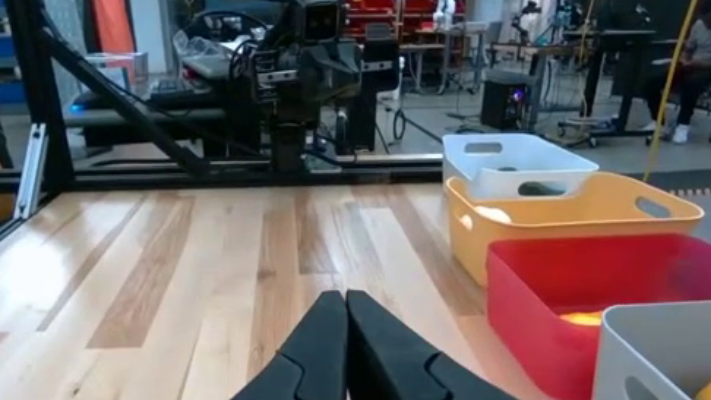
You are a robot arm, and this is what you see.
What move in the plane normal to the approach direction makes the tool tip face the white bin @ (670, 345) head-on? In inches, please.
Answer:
right 8, then down 4
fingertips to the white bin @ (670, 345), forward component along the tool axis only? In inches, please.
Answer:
6
